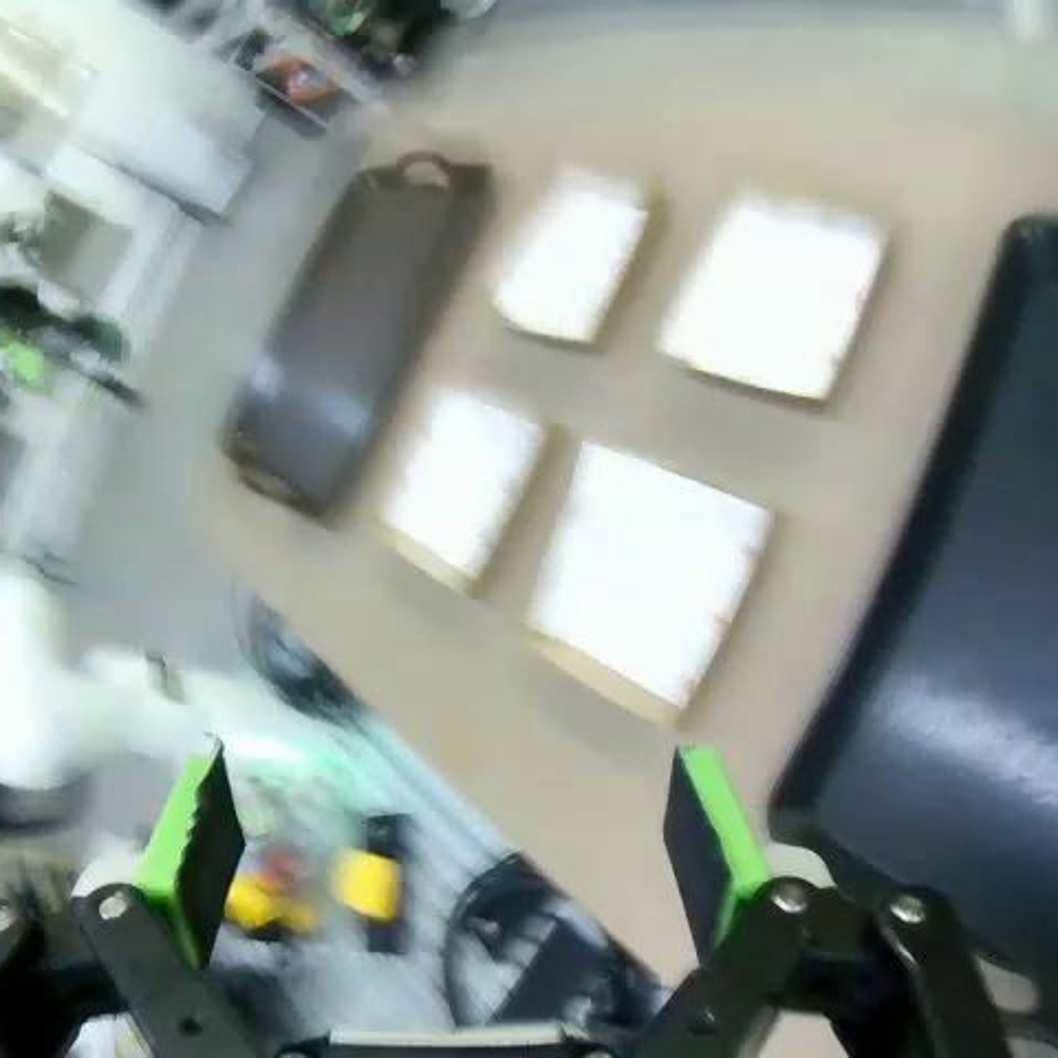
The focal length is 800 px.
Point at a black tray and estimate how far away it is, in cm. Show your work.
Position in the image: (391, 252)
Edge pixels: (267, 492), (438, 156)
Apparent size = sqrt((438 - 267)**2 + (492 - 156)**2) = 377 px
Physical size ~ 41.3 cm
Depth = focal length * physical size / apparent size = 800 * 41.3 / 377 = 87.6 cm
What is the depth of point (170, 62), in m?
3.452
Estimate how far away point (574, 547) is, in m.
0.529
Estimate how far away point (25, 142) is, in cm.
320.9
